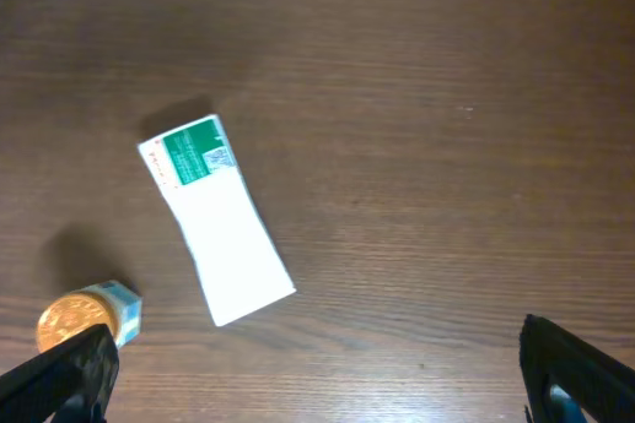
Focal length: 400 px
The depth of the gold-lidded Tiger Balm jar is 21.2 cm.
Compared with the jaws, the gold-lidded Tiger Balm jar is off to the left.
